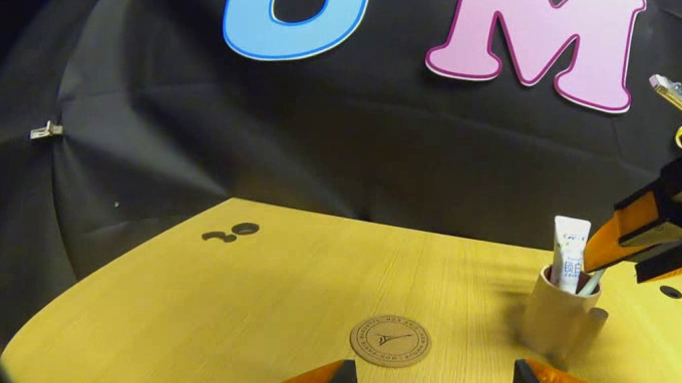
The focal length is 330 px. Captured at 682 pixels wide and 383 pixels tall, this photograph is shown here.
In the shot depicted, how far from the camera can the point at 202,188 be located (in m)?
0.69

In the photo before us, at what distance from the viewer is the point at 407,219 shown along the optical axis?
598mm

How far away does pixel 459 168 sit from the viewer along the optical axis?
20.62 inches

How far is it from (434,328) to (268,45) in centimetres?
56.3

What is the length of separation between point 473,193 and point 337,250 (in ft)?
0.87

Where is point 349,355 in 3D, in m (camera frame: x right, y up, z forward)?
(-0.001, -0.181, 0.282)

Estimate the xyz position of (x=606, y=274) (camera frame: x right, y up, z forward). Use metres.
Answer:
(0.495, -0.173, 0.437)

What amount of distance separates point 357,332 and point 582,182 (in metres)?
0.47

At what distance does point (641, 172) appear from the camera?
38.9cm

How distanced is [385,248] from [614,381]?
404 mm

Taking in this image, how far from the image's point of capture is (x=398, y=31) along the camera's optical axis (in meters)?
0.46

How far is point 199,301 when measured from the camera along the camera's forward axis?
356mm

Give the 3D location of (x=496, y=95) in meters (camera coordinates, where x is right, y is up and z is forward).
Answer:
(0.236, 0.182, 0.450)

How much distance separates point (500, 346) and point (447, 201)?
0.33 meters

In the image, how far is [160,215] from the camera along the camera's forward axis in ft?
2.24

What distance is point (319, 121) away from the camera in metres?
0.56

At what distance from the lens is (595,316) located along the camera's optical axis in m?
0.20

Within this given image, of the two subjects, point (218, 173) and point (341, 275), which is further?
point (218, 173)

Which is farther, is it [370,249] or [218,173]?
[218,173]

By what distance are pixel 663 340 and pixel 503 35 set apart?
1.934 ft

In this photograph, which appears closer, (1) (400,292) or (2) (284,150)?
(1) (400,292)
